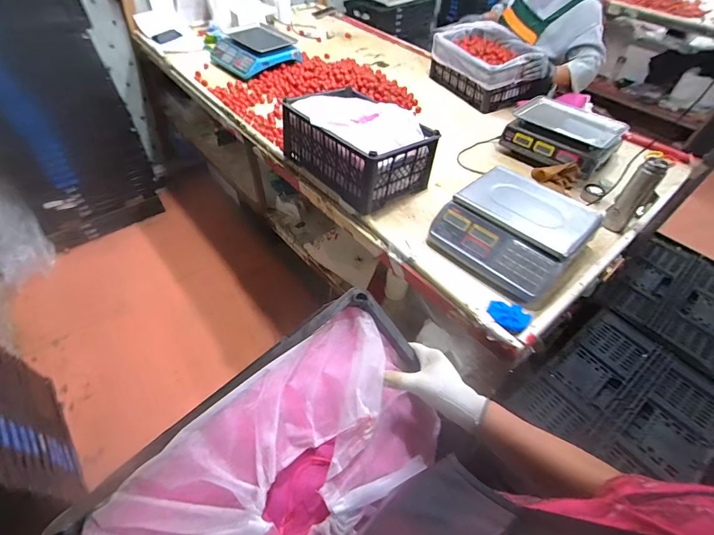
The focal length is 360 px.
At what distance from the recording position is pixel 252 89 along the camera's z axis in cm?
163.6

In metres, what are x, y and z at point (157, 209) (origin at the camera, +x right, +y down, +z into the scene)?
(-1.240, -0.363, 2.234)

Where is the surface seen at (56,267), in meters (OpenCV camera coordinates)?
(-1.672, 0.002, 1.995)

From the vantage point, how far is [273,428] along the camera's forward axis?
0.414 metres

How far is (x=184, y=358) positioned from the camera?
163.7cm

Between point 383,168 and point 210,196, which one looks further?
point 210,196

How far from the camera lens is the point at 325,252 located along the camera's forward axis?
1420 mm

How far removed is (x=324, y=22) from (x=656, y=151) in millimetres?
2089

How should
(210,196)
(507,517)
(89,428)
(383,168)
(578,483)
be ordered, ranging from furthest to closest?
1. (210,196)
2. (89,428)
3. (383,168)
4. (578,483)
5. (507,517)

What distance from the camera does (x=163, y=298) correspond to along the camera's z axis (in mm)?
1852

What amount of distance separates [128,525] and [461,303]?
0.689 metres

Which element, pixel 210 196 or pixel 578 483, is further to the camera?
pixel 210 196

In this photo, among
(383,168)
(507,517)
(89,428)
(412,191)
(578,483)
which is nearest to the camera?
(507,517)

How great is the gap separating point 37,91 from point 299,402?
204.4cm

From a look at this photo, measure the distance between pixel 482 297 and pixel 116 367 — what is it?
162.0cm

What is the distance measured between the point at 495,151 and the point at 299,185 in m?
0.767

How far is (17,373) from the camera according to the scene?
4.165ft

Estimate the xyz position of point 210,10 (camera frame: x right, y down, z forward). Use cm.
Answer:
(-86.3, -151.6, 211.1)

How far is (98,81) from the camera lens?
1.701 meters

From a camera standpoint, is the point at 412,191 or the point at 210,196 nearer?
the point at 412,191

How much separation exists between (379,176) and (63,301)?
6.011 ft

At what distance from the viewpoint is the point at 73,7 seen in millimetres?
1553

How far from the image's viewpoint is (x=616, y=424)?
0.949 metres
